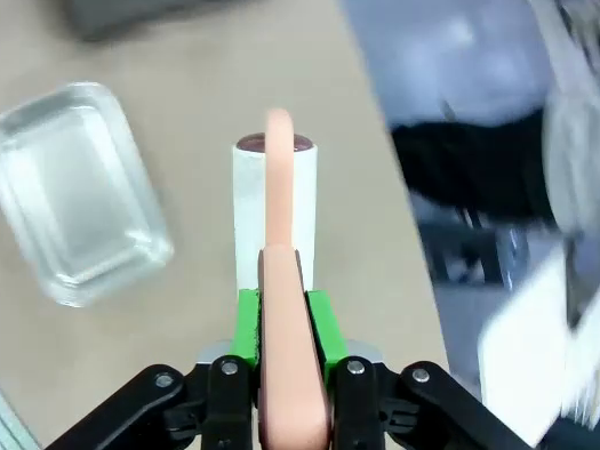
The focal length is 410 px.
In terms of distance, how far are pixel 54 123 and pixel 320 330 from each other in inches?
14.29

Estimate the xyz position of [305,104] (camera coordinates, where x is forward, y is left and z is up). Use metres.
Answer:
(0.503, -0.007, 0.151)

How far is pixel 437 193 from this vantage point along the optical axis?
3.778ft

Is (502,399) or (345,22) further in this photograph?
(502,399)

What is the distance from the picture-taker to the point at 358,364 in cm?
10.7

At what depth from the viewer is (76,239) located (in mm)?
375

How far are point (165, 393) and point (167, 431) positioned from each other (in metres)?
0.012

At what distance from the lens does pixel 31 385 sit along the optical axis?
1.157 feet

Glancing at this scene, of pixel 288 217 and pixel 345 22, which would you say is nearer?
pixel 288 217

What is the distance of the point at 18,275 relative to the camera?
13.66 inches

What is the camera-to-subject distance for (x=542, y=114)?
0.837 metres

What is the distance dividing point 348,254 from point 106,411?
1.560ft

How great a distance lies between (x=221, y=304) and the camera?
0.461 metres

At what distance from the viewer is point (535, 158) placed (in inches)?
33.06

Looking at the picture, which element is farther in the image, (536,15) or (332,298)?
(536,15)

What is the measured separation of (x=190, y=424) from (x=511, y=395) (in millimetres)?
980

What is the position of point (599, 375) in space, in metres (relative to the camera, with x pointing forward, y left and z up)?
(1.036, -0.976, -0.497)
